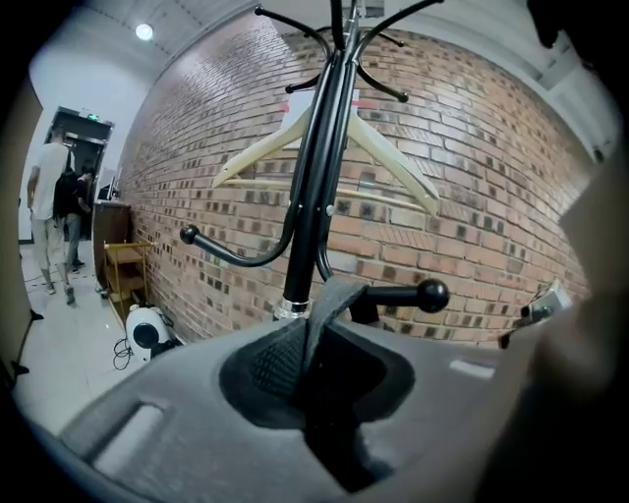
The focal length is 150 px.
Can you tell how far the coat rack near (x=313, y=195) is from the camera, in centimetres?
14.6

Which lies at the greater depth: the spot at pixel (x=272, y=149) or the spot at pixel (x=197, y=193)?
spot at pixel (x=197, y=193)

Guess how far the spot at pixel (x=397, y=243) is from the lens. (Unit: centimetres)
42.0

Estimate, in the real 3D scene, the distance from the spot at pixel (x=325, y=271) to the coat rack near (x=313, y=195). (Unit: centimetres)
7.8

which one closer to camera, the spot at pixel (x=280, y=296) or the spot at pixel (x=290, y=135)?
spot at pixel (x=290, y=135)

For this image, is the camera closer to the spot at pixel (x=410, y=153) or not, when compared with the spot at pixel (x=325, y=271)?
no

